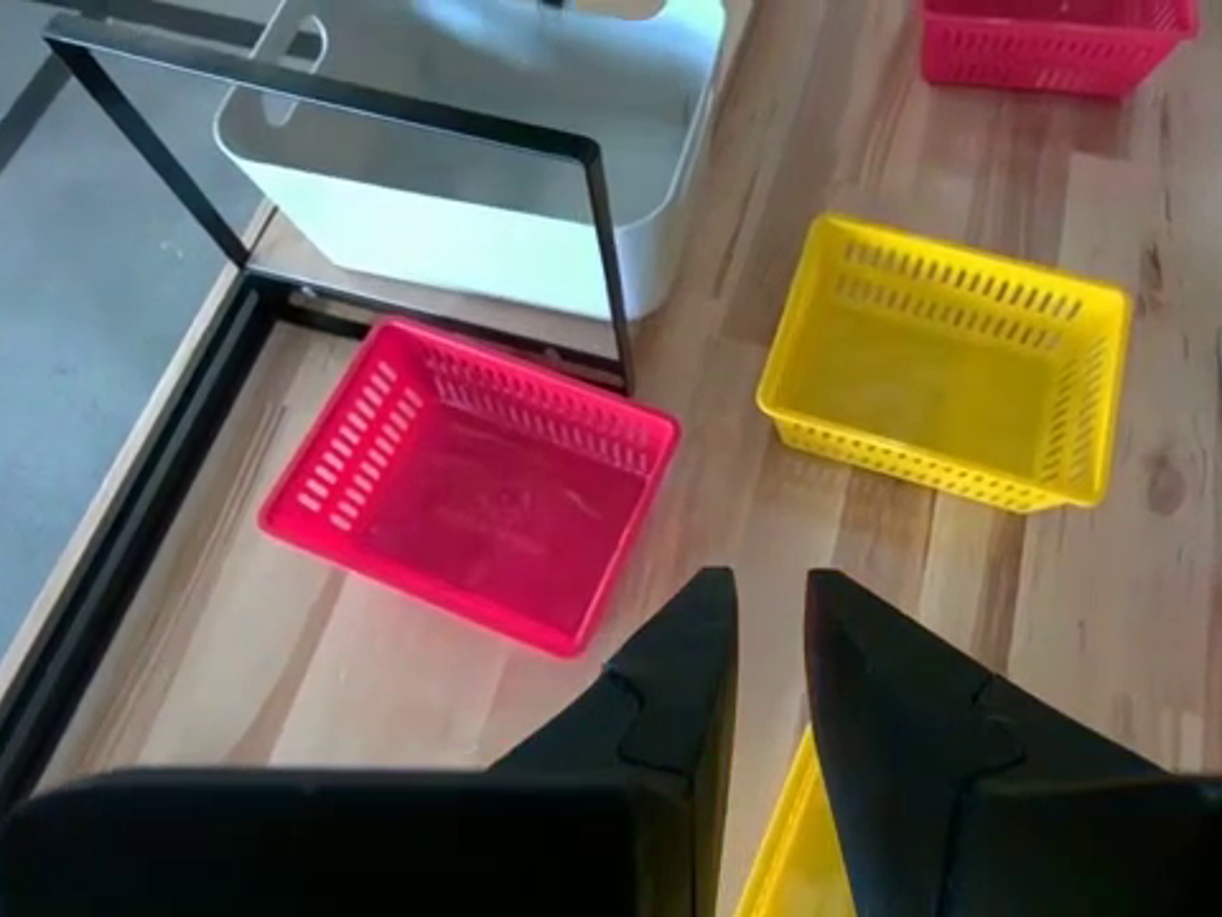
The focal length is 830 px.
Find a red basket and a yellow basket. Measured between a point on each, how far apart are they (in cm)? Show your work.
Red basket: at (467, 485), depth ≈ 40.9 cm
Yellow basket: at (948, 355), depth ≈ 43.3 cm
Offset across the image ≈ 25.5 cm
Depth offset = 43.3 - 40.9 = 2.4 cm
Distance = √(offset across the image² + depth offset²) = √(25.5² + 2.4²) = 25.6 cm
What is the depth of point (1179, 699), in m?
0.370
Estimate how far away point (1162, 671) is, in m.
0.375
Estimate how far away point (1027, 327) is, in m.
0.417
